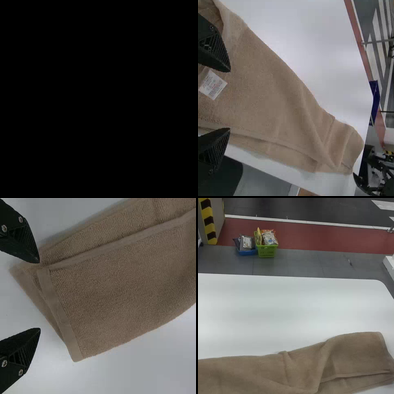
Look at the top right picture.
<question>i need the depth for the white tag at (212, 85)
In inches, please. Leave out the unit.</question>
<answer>9.0</answer>
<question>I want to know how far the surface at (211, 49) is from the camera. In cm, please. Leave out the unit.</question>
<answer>13.8</answer>
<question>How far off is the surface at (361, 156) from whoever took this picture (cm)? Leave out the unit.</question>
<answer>87.1</answer>
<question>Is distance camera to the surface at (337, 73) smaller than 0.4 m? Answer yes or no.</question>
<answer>no</answer>
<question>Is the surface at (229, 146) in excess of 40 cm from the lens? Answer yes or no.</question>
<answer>no</answer>
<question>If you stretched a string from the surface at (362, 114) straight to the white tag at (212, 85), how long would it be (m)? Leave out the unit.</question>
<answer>0.769</answer>
